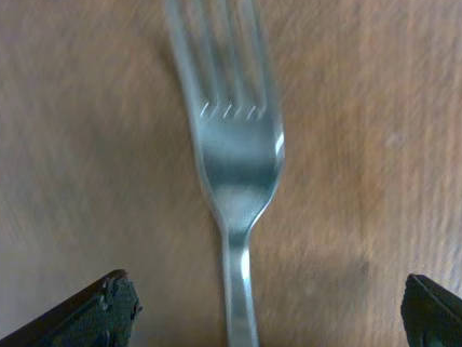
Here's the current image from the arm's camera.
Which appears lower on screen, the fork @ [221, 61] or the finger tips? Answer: The finger tips
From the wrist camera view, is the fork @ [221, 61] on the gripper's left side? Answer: Yes
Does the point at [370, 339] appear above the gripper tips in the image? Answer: No
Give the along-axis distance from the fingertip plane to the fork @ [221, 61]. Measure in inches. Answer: 1.1 inches
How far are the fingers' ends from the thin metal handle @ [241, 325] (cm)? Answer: 5.4 centimetres
